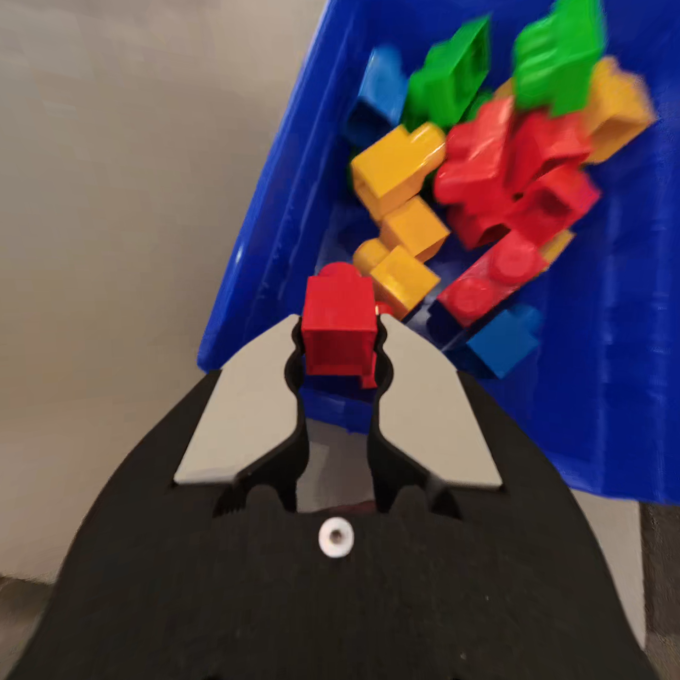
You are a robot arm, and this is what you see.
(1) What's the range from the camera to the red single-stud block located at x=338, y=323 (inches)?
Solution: 4.6 in
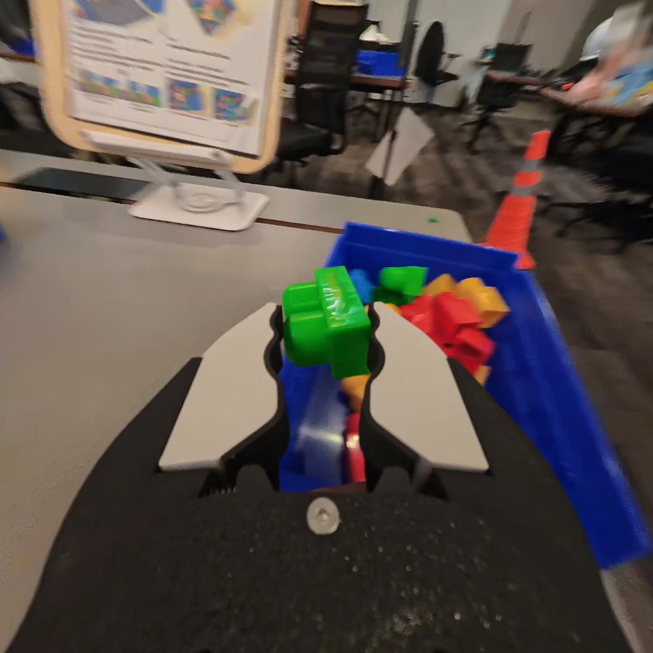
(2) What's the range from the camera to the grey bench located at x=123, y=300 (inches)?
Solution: 14.3 in
